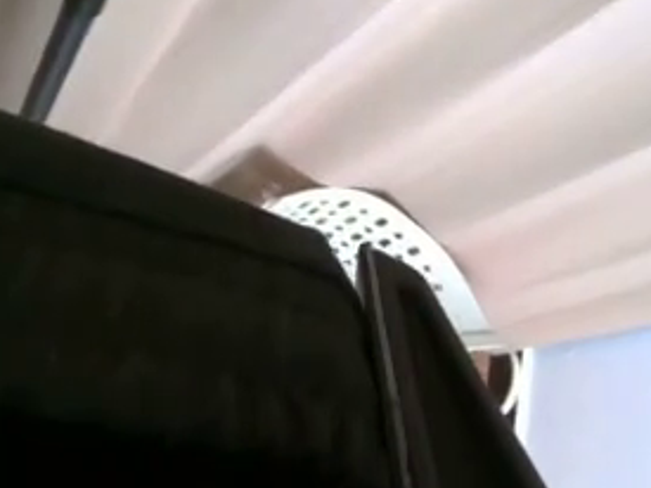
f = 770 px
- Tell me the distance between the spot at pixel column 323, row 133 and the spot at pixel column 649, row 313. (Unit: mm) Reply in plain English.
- Straight-line distance, the spot at pixel column 323, row 133 to the spot at pixel column 649, row 313: 609 mm.
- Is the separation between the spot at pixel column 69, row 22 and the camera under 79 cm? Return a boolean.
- True
